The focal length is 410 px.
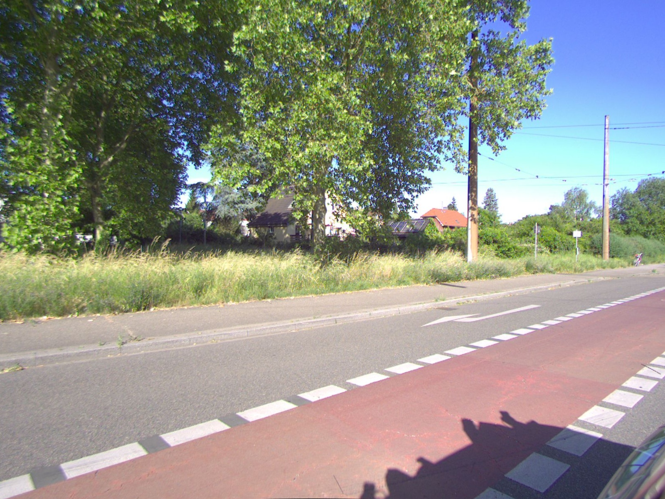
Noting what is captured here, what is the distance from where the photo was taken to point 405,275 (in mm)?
13587

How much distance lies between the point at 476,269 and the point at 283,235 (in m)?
28.4

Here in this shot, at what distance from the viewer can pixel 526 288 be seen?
14.3 meters

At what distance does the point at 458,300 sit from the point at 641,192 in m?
55.3

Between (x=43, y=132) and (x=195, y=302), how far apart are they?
734 centimetres

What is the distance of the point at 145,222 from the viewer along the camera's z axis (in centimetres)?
2036

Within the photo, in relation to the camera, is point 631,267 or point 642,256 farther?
point 642,256

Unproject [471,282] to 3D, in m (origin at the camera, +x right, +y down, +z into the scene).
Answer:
(4.97, 1.15, 14.93)

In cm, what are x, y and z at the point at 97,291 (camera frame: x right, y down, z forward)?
(-469, 80, 808)

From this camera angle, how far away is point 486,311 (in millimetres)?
9743

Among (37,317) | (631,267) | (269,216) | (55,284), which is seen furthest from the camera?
(269,216)

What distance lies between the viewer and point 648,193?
5388 centimetres

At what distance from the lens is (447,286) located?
13684mm

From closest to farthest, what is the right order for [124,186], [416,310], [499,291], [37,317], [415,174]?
[37,317] < [416,310] < [499,291] < [415,174] < [124,186]

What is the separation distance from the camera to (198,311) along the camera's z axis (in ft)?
26.8

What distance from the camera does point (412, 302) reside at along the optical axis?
1040 cm

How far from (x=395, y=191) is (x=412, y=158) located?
1703 mm

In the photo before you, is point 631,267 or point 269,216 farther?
point 269,216

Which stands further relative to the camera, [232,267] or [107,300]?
[232,267]

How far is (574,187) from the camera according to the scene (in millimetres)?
71109

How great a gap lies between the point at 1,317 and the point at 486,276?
1580cm

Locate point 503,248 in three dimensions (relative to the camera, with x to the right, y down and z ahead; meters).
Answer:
(11.91, -0.06, 29.17)

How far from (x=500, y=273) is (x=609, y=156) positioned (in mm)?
19001
